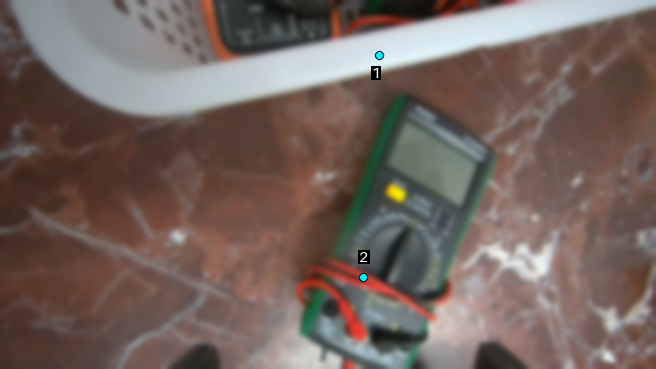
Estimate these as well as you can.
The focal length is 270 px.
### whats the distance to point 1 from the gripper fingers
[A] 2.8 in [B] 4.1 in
B

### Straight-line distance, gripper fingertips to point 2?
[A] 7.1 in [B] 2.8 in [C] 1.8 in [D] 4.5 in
B

